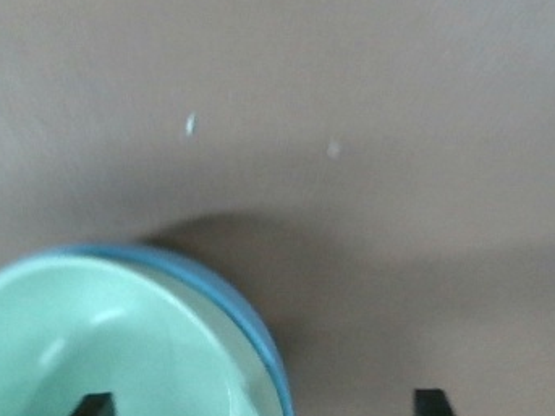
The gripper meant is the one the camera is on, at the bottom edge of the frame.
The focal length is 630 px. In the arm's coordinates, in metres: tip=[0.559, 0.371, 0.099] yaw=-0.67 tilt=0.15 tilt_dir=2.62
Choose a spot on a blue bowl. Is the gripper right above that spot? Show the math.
Blue bowl: at (266, 345)
Where the gripper would land: (312, 296)
Offset right in the image ≈ -0.008 m
Offset up in the image ≈ 0.001 m
Image right, in the arm's axes = (cos(yaw), sin(yaw)) = (cos(-0.67), sin(-0.67)) = (0.784, -0.621)
Image up, in the arm's axes = (-sin(yaw), cos(yaw)) = (0.621, 0.784)
Move = offset right * image right + offset up * image up = -0.008 * (0.784, -0.621) + 0.001 * (0.621, 0.784) = (-0.006, 0.006) m
New position = tip + move = (0.559, 0.371) + (-0.006, 0.006) = (0.553, 0.377) m
Distance to move = sqrt((-0.006)^2 + 0.006^2) = 0.008 m
Lined up (within 0.02 m)? 0.008 < 0.02, so yes
